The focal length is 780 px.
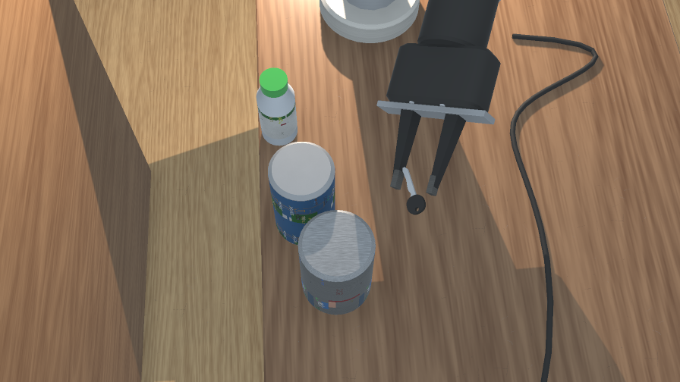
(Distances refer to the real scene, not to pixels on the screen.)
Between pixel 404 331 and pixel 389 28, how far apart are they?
0.375 meters

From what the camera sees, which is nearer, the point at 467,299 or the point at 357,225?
the point at 357,225

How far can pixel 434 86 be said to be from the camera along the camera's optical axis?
737mm

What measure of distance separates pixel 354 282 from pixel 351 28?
0.359 metres

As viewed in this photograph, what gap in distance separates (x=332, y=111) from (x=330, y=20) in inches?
4.88

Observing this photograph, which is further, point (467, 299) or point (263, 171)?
point (263, 171)

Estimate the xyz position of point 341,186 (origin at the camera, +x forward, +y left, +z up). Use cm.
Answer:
(88.7, -0.1, 0.6)

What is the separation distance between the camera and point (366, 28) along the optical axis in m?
0.948

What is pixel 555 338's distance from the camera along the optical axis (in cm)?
80.9

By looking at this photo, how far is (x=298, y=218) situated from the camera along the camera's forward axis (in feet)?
2.576

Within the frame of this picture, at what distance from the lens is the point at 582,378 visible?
31.14 inches

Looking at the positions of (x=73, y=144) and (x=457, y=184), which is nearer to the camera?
(x=457, y=184)

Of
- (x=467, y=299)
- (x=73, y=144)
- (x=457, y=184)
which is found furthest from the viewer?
(x=73, y=144)

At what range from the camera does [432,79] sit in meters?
0.740

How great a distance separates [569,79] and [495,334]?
13.34 inches

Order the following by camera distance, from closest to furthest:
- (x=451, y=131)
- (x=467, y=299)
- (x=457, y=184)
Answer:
(x=451, y=131) → (x=467, y=299) → (x=457, y=184)

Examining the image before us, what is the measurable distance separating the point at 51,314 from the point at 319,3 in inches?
23.28

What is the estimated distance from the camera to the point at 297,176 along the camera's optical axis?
75.4 centimetres

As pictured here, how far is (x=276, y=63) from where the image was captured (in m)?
0.963

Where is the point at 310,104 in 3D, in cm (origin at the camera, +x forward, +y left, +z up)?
(93.6, 3.6, 10.5)

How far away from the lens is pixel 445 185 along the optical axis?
2.914ft

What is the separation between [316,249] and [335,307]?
88 millimetres

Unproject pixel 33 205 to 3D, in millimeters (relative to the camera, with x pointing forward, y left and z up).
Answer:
(1077, 426, -21)
